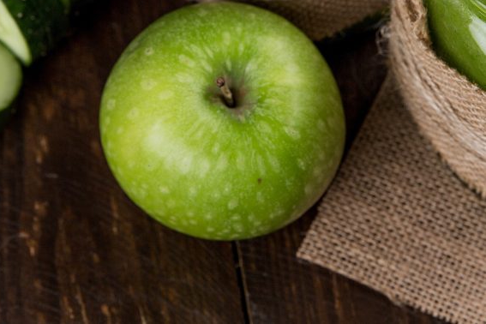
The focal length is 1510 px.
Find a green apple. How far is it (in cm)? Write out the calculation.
Position in the image: (222, 121)
Opposite edges: (105, 87), (340, 157)
Span in pixels = sqrt((340 - 105)^2 + (157 - 87)^2) = 245 px
Physical span: about 7.8 cm
Depth = focal length * physical span / span in pixels = 1510 * 7.8 / 245 = 48.1 cm
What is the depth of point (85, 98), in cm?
56.0
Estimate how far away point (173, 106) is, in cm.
47.6
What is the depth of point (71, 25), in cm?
56.2
